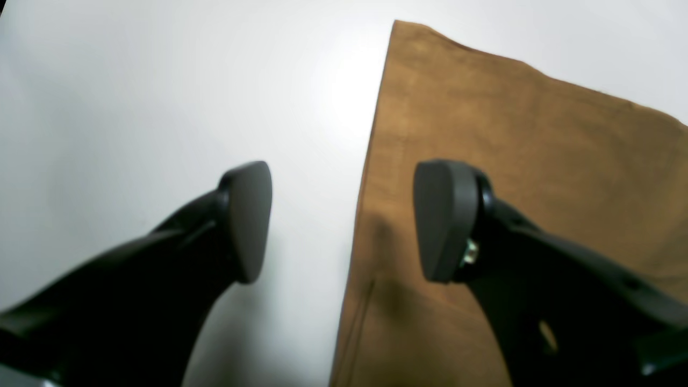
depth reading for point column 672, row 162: 0.177 metres
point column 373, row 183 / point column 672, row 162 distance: 0.186 metres
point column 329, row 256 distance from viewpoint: 0.178 metres
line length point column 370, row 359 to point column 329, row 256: 0.066 metres
